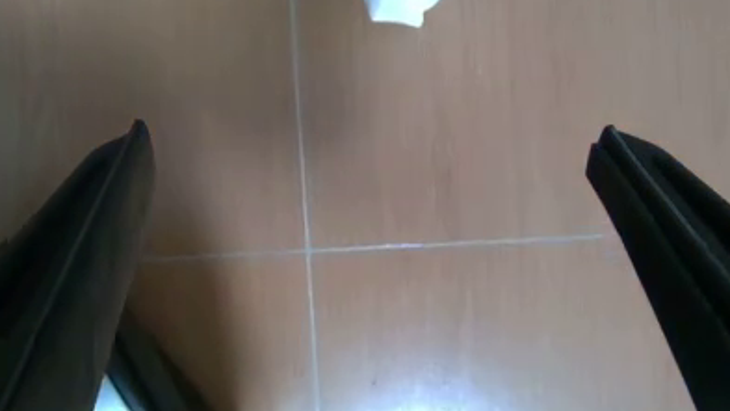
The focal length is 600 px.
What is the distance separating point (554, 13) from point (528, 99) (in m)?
0.094

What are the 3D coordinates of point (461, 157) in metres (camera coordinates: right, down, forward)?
(0.103, -0.053, 0.651)

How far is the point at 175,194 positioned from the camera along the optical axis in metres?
0.667

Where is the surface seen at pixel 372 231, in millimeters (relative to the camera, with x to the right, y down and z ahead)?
(8, 28, 660)

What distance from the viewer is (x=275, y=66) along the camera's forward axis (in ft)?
2.141

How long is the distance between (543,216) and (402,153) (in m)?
0.165

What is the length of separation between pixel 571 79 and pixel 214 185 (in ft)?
1.323

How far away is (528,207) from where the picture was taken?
651 mm

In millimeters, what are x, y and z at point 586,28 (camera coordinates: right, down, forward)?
(233, -187, 636)

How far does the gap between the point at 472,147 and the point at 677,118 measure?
214 millimetres

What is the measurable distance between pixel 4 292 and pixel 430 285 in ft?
1.928

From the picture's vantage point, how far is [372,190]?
65.7 centimetres

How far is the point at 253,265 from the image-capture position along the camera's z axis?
0.668 metres

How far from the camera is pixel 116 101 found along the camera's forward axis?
664 millimetres

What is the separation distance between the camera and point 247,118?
65.8 cm

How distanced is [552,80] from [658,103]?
0.112 meters

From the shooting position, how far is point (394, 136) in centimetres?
65.2

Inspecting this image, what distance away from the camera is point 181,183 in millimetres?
666
